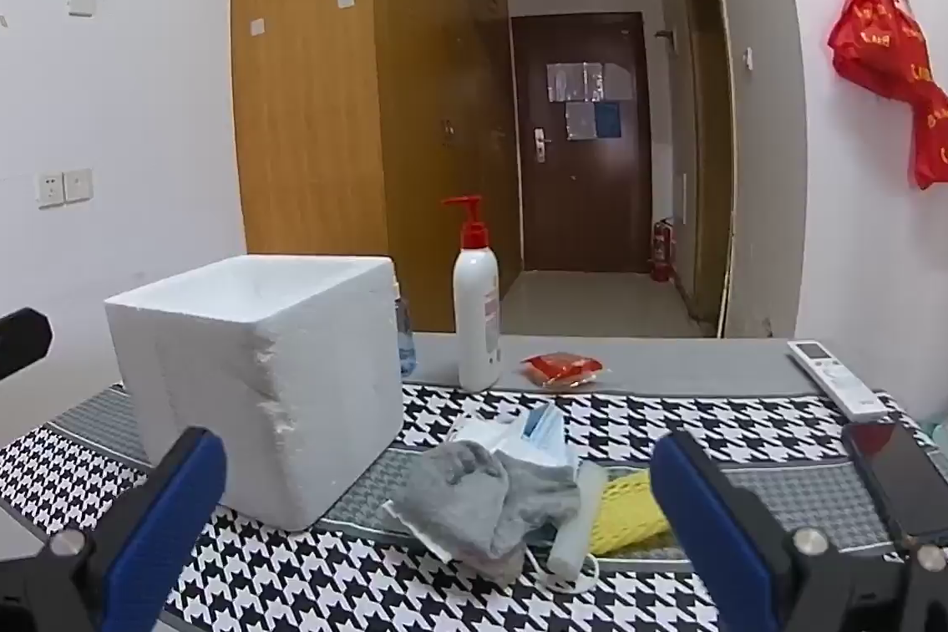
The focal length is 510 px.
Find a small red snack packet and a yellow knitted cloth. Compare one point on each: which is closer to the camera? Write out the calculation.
Small red snack packet: at (562, 369), depth ≈ 51.7 cm
Yellow knitted cloth: at (628, 518), depth ≈ 29.2 cm
Depths: 29.2 < 51.7
Answer: yellow knitted cloth
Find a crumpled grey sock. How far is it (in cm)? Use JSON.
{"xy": [479, 497], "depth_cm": 29.4}
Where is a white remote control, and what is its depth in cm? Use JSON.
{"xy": [836, 375], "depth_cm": 41.7}
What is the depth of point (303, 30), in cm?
155.5
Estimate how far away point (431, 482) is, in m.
0.291
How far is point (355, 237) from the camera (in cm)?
169.7
